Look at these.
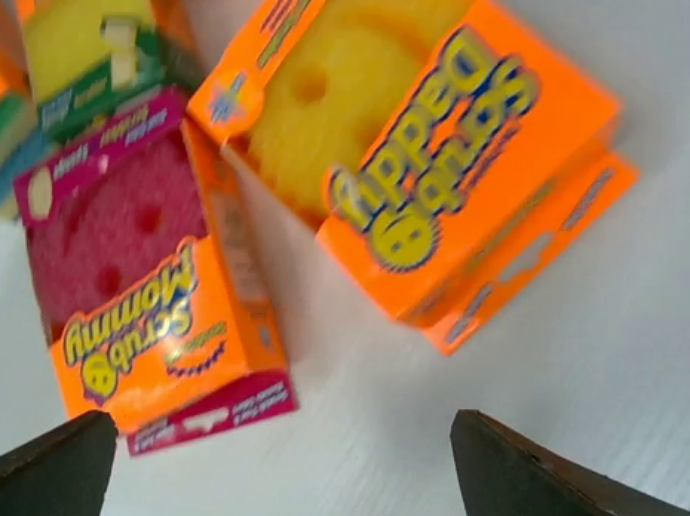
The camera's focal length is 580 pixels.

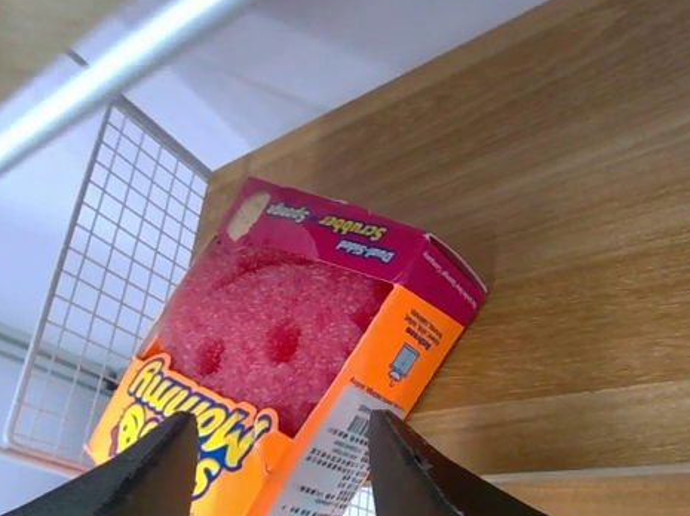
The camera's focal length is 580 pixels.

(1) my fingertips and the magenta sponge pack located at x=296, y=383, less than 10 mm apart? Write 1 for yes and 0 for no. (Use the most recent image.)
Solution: 0
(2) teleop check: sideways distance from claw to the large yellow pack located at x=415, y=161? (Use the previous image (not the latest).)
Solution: Probably 47 mm right.
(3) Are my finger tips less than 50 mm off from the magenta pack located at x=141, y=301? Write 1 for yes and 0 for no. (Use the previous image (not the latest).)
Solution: 0
